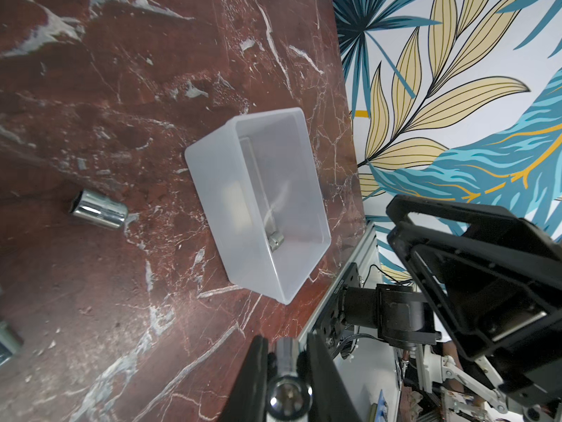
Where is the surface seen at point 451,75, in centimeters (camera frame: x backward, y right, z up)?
(-50.7, 37.3, 27.8)

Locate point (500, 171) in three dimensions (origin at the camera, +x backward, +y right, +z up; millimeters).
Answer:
(-508, 484, 82)

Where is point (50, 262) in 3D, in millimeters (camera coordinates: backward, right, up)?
(-136, -131, -27)

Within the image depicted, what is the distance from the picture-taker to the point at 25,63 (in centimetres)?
13.3

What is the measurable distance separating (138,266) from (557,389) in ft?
0.82

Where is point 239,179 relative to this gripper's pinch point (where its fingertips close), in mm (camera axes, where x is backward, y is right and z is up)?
(-76, -32, 71)

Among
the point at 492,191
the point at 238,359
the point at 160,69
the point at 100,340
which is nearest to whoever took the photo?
the point at 100,340

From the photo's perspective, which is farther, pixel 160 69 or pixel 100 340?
pixel 160 69

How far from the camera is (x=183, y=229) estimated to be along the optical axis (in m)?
0.20

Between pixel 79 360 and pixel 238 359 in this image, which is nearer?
pixel 79 360

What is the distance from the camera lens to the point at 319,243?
27.7cm

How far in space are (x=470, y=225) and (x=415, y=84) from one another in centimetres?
51.1

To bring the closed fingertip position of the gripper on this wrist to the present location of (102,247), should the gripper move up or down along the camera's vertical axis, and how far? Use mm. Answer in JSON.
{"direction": "up", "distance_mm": 28}

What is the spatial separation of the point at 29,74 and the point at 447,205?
267 millimetres

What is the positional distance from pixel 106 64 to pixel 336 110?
17.33 inches

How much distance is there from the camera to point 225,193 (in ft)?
0.62

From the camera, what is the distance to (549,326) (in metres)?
0.11

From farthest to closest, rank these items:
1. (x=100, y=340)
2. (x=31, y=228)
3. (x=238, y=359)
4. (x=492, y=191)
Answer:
(x=492, y=191), (x=238, y=359), (x=100, y=340), (x=31, y=228)

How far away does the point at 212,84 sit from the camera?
0.786 feet

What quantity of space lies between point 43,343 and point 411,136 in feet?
2.25

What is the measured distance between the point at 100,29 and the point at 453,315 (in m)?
0.28

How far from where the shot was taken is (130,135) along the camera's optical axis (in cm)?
17.5

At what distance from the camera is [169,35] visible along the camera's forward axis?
20.4 cm

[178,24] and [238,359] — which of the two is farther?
[238,359]

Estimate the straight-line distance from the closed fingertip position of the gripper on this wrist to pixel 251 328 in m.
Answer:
0.18

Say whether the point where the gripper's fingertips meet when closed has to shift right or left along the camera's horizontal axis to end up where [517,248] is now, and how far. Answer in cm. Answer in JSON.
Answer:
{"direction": "right", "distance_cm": 15.0}

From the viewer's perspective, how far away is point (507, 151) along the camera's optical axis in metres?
0.49
